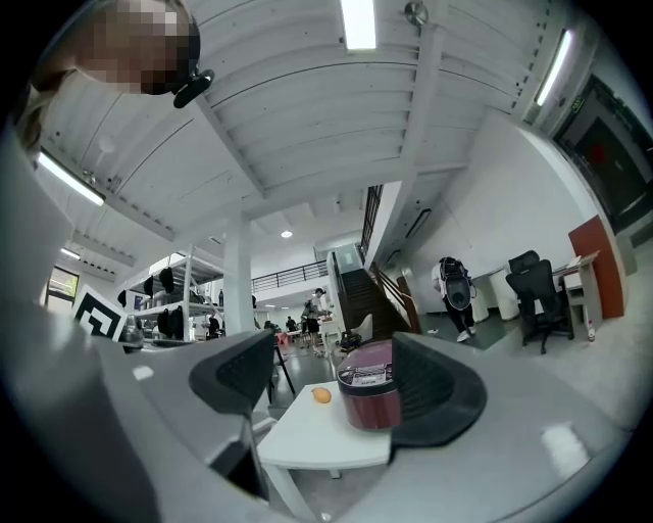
Query: Find the depth of the surface at (300, 185). Use feet. Tell me briefly.
Result: Roughly 6.1 feet from the viewpoint.
Query: How far does the camera sit from the surface at (271, 122)? Use feet. Tell me briefly.
Result: 3.8 feet, roughly.
Query: what is distance of the surface at (350, 343) to the camera
Use feet. Tell me briefly.
Result: The depth is 4.8 feet.
Query: How far into the scene is the surface at (237, 214), counting from the camera? Use feet. Tell me briefly.
Result: The depth is 6.0 feet.
Query: How far off is the surface at (209, 188) from whoever took this picture? Use feet. Tell me briefly.
Result: It's 5.3 feet away.
Query: At what distance from the camera does the surface at (248, 181) appear? Use feet. Tell me briefly.
Result: The surface at (248, 181) sits about 5.1 feet away.
Query: Depth reading at the surface at (227, 209)? Use feet. Tell me briefly.
Result: Maybe 6.2 feet.
